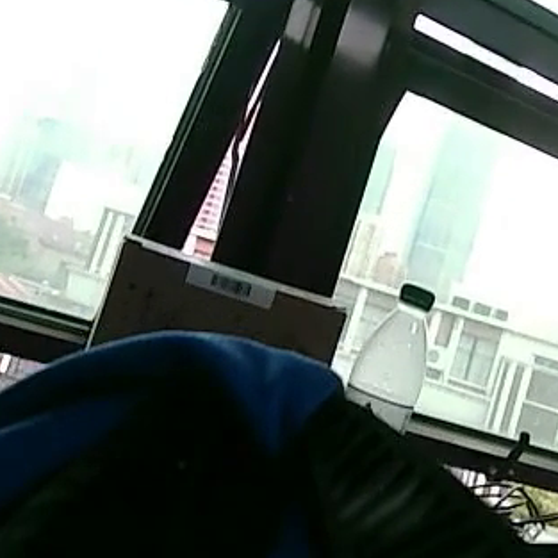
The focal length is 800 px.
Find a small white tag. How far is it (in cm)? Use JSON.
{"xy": [214, 280], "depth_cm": 58.6}
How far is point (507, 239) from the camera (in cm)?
96.0
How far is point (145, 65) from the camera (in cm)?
82.2
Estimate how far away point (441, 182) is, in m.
0.928
